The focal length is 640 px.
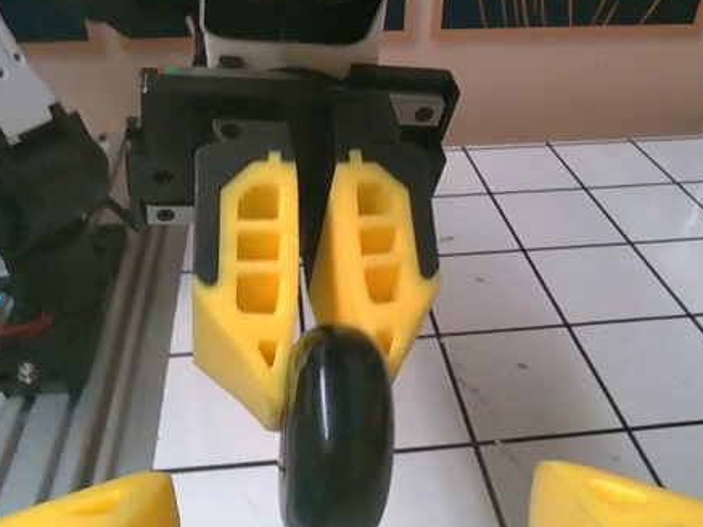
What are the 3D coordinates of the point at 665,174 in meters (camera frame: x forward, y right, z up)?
(0.684, 0.336, 0.095)

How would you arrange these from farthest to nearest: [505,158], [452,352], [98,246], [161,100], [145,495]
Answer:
[505,158]
[98,246]
[452,352]
[161,100]
[145,495]

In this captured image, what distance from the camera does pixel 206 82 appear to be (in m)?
0.175

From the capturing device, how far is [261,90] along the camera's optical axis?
7.01 inches

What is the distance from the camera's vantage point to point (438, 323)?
19.16 inches

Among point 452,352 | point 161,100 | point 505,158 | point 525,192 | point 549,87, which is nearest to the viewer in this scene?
point 161,100

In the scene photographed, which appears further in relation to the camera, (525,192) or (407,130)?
(525,192)

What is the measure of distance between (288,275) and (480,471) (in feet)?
0.894

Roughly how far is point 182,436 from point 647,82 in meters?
0.705

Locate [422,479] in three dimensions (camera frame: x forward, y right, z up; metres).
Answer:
(0.375, 0.042, -0.128)

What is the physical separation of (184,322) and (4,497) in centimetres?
17.0

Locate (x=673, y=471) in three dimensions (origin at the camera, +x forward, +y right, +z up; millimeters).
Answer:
(381, 193, -125)

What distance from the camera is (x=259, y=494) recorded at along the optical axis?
365 millimetres

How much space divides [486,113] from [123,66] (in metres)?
0.432

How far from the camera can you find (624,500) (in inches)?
3.03

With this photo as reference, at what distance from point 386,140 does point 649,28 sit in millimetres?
716

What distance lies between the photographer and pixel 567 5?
0.731 m

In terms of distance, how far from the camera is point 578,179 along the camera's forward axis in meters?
0.673

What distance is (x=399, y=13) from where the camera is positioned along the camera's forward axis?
0.718m

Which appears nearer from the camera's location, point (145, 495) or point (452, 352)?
point (145, 495)

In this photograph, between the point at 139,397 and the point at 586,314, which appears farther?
the point at 586,314

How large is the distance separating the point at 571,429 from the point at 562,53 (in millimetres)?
516

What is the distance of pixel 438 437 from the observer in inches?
15.72
